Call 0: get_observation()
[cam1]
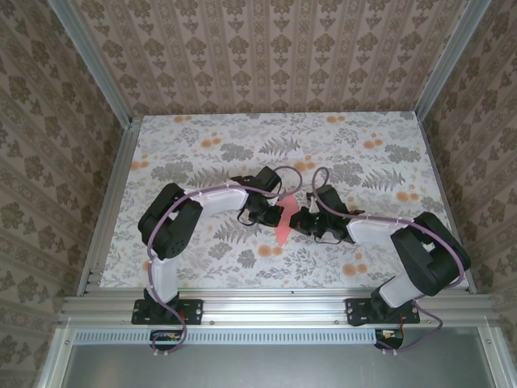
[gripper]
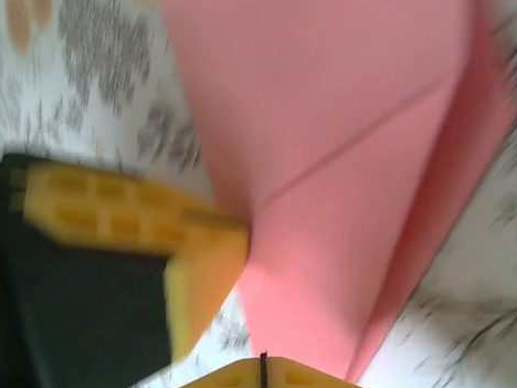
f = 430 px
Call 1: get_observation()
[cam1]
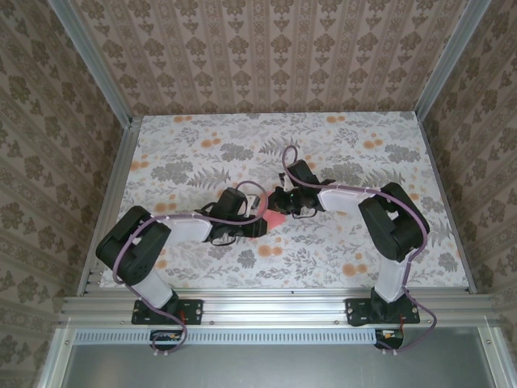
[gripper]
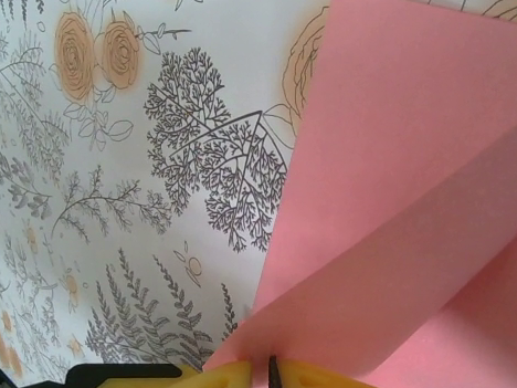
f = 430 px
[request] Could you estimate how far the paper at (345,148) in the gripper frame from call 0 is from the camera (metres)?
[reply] 0.107 m
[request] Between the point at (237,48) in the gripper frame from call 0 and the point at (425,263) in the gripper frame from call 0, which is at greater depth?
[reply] the point at (237,48) in the gripper frame from call 0
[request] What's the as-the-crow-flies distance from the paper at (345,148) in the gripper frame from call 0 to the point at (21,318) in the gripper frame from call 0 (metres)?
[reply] 0.083 m
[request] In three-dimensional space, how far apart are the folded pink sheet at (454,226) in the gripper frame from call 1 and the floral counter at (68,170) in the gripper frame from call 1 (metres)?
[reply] 0.199 m
